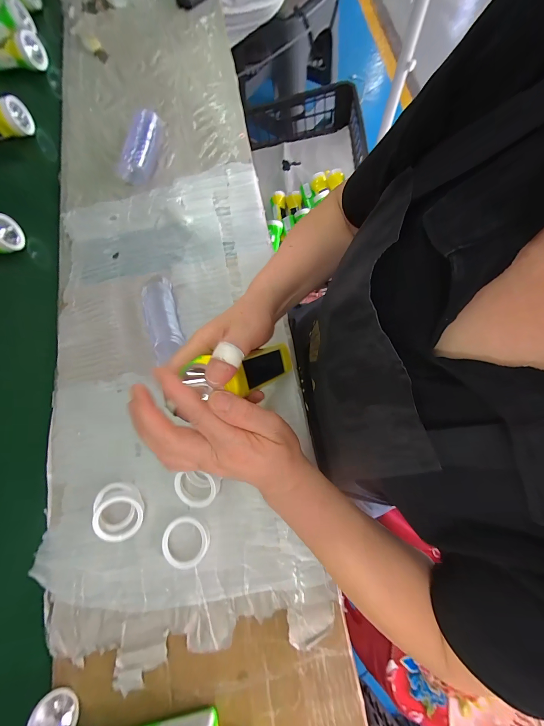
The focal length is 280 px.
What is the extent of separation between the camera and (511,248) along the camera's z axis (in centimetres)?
14.6

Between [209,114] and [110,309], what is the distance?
0.373 meters

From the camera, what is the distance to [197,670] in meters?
0.305

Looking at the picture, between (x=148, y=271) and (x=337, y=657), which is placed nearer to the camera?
(x=337, y=657)

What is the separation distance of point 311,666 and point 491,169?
462mm

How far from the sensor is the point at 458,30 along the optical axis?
1.527 metres

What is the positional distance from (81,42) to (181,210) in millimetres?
281

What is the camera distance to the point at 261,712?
0.966ft

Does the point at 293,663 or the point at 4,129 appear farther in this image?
the point at 4,129

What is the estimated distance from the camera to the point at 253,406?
22.0 centimetres

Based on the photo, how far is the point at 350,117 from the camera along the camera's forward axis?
832mm

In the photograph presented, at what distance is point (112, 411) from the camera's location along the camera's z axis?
0.372 meters

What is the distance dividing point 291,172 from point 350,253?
830 millimetres

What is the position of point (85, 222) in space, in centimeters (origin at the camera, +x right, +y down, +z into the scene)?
(-28.0, -21.1, 42.4)

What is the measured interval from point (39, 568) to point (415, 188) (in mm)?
529

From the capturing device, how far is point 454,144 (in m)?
0.175

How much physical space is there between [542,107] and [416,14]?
877 mm

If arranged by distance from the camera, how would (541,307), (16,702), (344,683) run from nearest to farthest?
(541,307), (344,683), (16,702)

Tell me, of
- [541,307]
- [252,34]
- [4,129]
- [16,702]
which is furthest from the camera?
[252,34]

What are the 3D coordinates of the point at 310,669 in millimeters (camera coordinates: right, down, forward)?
(41, 326, 300)

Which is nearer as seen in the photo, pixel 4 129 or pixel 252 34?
pixel 4 129

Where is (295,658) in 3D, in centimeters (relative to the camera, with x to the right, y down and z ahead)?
(2.5, 31.6, 30.2)

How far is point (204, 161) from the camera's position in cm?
47.0
